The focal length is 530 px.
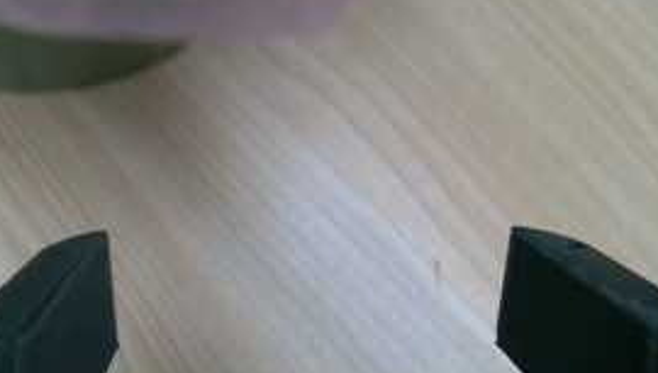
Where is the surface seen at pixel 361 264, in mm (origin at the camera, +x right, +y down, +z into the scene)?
(10, 26, 177)

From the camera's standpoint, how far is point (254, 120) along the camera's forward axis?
0.184 meters

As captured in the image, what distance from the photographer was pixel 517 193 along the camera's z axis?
0.691 ft

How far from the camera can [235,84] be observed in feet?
0.615

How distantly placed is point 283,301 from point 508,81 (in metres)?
0.136

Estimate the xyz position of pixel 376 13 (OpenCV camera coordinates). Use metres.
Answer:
(0.018, -0.070, 0.223)

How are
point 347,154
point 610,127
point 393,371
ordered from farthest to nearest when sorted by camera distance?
1. point 610,127
2. point 347,154
3. point 393,371

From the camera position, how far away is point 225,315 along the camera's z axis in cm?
15.5

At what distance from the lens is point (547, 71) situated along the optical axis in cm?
24.2

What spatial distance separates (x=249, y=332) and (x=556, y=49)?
0.185 m

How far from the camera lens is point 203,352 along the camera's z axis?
149 millimetres

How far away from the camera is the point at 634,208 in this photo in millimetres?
227

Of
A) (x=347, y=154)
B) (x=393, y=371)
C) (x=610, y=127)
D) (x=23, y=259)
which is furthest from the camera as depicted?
(x=610, y=127)

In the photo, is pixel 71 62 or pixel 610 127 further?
pixel 610 127

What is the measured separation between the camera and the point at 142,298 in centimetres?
14.9

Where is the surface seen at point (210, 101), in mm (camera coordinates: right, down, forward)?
(-41, -29, 182)

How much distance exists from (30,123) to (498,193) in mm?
165

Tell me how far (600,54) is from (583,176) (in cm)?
6.7

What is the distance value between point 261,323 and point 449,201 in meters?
0.083

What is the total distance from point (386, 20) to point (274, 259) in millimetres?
113

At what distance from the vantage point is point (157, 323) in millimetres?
148

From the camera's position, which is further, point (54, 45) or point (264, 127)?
point (264, 127)
